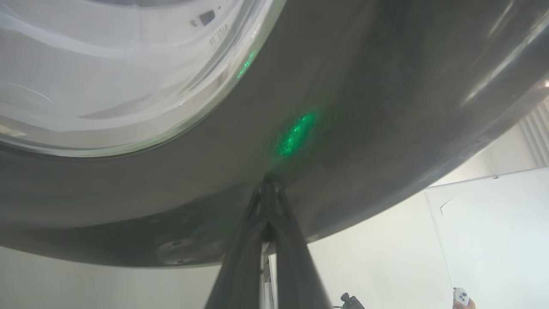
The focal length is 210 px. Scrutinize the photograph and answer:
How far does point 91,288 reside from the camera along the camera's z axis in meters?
0.46

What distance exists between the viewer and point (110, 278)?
49.8 centimetres

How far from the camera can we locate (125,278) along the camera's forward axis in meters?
0.52

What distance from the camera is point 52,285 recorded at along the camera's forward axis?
1.291 ft
